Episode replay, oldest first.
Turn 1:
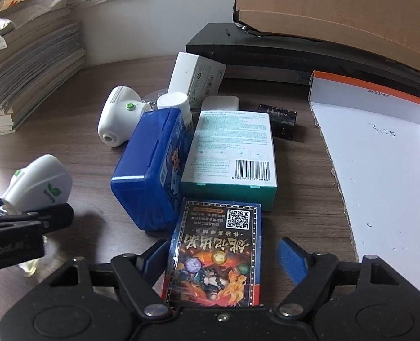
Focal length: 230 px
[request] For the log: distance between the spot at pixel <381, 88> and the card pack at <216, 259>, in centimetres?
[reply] 32.4 cm
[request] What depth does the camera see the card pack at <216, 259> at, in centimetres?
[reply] 13.3 cm
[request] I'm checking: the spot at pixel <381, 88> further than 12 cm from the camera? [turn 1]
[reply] yes
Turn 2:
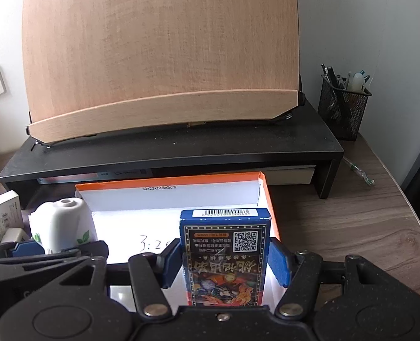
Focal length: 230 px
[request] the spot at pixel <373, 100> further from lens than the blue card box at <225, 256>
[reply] yes
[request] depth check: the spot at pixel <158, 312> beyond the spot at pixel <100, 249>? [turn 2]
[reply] no
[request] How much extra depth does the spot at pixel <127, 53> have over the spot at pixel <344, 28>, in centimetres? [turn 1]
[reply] 23.6 cm
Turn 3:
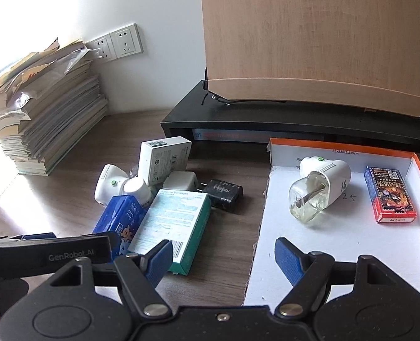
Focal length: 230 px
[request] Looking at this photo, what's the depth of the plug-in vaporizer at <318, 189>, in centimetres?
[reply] 24.3 cm
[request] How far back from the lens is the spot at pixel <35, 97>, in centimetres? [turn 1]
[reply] 36.2 cm
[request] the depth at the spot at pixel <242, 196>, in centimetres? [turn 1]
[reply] 16.5 cm
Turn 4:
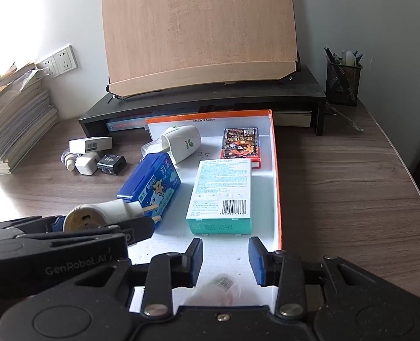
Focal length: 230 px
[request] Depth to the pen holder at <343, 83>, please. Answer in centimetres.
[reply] 41.9 cm
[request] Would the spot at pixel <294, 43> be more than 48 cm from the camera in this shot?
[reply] no
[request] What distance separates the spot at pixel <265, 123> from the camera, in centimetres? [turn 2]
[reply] 26.7 cm
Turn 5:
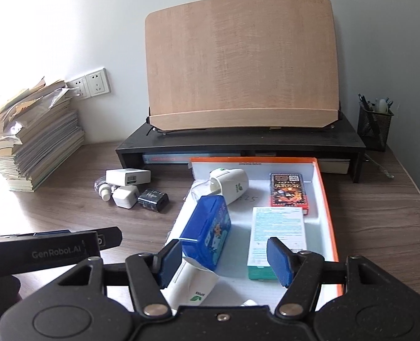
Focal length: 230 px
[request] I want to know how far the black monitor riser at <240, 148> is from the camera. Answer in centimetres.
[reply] 39.5 cm
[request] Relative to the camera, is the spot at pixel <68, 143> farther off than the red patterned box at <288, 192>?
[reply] yes
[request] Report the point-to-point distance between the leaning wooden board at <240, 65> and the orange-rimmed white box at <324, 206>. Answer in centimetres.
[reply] 29.2 cm
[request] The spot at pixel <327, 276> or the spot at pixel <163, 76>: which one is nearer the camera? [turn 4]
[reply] the spot at pixel <327, 276>
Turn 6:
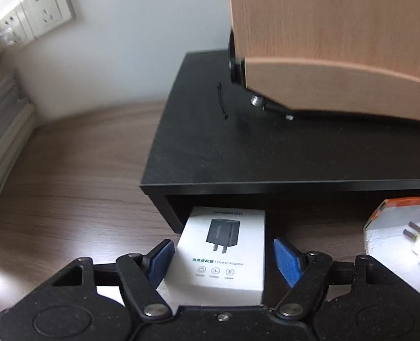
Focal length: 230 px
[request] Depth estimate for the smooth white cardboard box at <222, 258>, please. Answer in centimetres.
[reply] 11.4 cm
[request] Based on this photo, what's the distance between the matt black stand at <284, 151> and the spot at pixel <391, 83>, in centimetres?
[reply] 10.0 cm
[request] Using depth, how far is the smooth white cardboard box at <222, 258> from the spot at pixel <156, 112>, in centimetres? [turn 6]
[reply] 25.4 cm
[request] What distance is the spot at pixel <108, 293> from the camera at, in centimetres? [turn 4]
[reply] 6.1 cm
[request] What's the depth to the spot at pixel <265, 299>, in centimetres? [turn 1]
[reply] 12.8 cm
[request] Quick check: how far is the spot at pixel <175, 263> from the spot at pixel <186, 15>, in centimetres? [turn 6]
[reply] 27.0 cm
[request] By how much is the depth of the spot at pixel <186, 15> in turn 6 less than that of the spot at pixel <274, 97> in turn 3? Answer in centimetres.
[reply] 9.0 cm
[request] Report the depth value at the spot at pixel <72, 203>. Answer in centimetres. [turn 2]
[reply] 15.0 cm
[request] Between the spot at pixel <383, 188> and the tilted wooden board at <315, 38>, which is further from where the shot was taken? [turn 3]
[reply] the tilted wooden board at <315, 38>
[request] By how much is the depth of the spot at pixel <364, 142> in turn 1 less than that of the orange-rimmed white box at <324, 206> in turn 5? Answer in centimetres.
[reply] 4.9 cm
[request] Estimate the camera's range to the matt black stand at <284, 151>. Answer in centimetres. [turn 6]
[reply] 14.6 cm
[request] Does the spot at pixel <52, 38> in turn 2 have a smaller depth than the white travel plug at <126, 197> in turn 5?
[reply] yes
